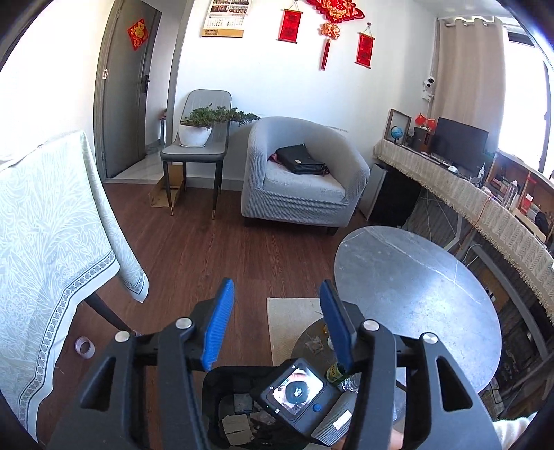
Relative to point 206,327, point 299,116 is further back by 1.39 metres.
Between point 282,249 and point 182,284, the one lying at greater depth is point 282,249.
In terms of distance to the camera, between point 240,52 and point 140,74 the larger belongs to point 140,74.
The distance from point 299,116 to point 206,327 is 1.68 metres.
